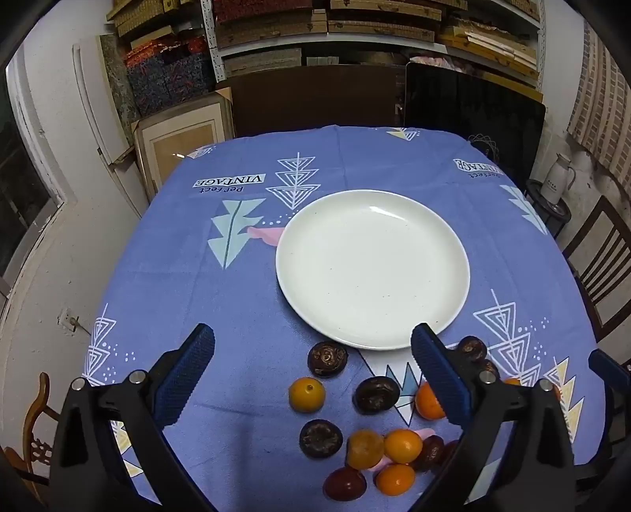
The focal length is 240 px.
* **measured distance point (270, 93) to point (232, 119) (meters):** 0.23
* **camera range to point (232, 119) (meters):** 1.03
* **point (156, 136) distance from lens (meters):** 1.02
